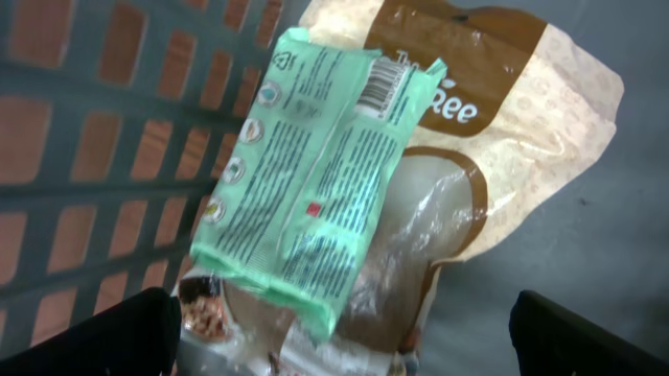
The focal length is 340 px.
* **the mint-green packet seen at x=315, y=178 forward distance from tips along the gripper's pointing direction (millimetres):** 55
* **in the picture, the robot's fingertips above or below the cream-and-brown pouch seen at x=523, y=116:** below
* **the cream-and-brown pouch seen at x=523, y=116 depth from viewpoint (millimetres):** 137
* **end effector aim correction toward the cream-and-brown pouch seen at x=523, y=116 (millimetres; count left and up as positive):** (-77, +38)
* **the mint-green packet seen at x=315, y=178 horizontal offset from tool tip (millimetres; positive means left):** +7
